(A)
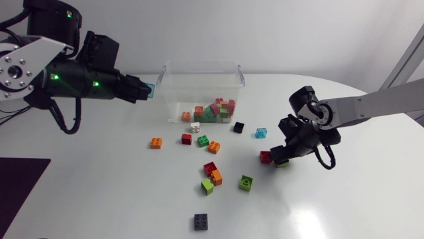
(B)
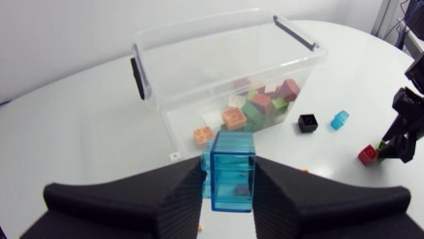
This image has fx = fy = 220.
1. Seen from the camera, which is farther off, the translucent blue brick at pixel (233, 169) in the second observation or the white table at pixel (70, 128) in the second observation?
The white table is the farther one.
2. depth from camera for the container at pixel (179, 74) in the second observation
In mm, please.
I'd say 419 millimetres.
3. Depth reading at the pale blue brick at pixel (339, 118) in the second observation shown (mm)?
The pale blue brick at pixel (339, 118) in the second observation shown sits about 406 millimetres away.
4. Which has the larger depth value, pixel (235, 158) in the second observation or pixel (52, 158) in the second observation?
My answer is pixel (52, 158) in the second observation.
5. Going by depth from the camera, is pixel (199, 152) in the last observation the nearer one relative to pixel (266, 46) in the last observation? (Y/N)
Y
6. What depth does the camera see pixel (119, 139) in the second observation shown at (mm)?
415 millimetres, roughly.
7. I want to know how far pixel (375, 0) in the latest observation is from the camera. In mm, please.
It's about 899 millimetres away.
